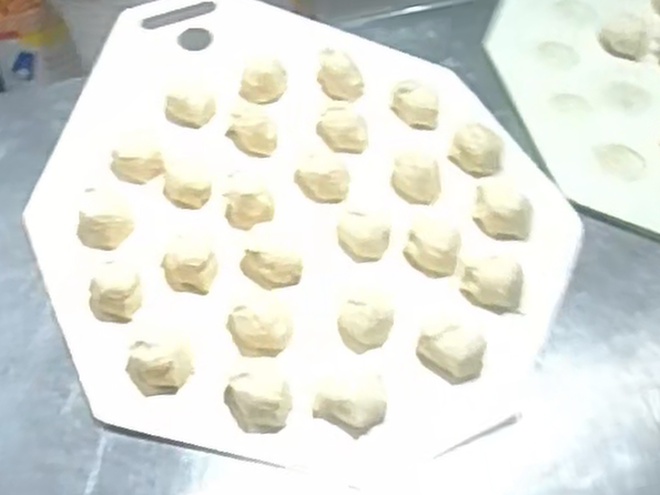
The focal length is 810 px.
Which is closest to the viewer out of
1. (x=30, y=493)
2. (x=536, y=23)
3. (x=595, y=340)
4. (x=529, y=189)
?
(x=30, y=493)

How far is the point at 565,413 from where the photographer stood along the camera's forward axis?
564mm

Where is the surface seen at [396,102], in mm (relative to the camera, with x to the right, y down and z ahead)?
(58, -127, 705)

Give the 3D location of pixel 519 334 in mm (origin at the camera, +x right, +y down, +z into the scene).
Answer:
(140, 64, 595)

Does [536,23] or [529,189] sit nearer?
[529,189]

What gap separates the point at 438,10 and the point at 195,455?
49.2 centimetres

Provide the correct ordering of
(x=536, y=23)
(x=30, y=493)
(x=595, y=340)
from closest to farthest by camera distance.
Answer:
(x=30, y=493), (x=595, y=340), (x=536, y=23)

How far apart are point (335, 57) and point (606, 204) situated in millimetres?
257

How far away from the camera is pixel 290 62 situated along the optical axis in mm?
739

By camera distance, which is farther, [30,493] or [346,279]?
[346,279]

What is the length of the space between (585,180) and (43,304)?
0.438 m

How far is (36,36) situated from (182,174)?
1.036 meters

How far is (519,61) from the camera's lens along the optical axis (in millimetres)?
738

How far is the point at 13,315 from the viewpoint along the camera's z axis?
1.986ft

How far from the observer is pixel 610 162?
2.189ft

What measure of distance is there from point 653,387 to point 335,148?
0.310 metres

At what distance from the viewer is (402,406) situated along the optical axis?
56.5 cm

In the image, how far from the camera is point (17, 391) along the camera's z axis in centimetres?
57.1

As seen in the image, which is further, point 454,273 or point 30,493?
point 454,273

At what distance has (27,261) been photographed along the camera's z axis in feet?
2.069

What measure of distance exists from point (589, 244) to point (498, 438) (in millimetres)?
180

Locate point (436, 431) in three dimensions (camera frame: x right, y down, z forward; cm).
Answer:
(7.3, 12.6, 55.7)

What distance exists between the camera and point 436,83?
70.5cm
